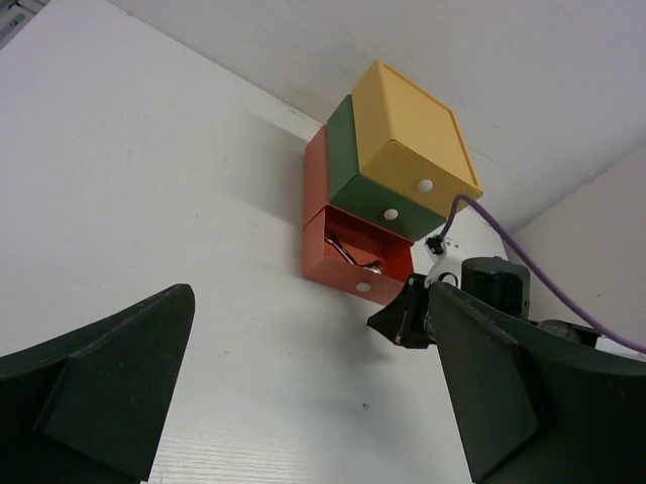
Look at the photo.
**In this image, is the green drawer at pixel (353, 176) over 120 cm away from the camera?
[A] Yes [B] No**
[B] No

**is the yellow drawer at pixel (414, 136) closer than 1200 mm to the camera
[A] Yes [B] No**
[A] Yes

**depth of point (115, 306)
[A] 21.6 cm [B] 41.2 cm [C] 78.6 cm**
[B] 41.2 cm

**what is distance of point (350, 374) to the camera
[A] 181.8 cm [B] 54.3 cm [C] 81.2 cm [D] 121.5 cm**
[B] 54.3 cm

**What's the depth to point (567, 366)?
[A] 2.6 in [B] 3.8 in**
[A] 2.6 in

